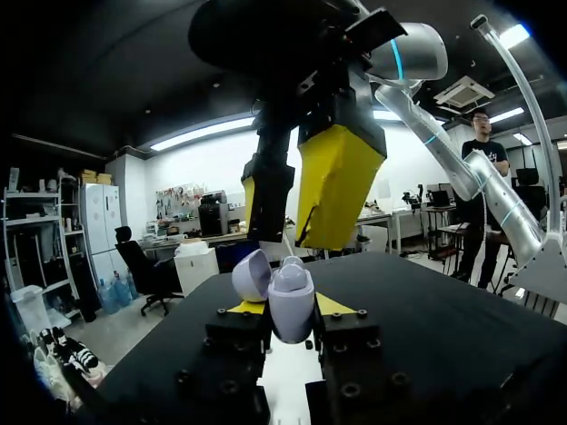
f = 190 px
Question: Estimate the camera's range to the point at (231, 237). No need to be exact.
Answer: about 2.5 m

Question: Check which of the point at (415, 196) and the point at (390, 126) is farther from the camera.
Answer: the point at (390, 126)

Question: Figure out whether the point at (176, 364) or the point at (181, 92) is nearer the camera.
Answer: the point at (176, 364)

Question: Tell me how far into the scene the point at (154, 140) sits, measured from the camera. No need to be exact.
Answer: about 2.8 m

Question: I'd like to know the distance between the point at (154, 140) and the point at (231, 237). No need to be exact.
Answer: about 2.4 m

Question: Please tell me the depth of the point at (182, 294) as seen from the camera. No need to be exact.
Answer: about 2.1 m

